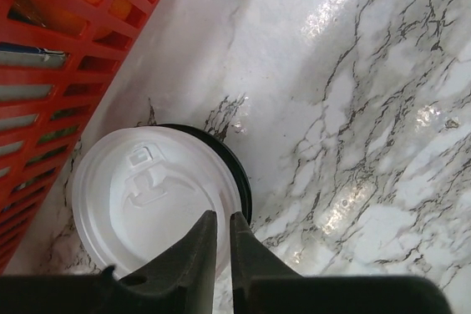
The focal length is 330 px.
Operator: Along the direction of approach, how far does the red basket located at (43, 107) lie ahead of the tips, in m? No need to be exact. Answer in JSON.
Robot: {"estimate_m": 0.03}
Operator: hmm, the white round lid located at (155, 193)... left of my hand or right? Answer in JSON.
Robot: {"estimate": "left"}
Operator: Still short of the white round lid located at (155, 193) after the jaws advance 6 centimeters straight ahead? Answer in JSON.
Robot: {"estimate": false}
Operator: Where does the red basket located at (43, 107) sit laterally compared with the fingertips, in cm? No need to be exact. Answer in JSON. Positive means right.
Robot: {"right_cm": -7}
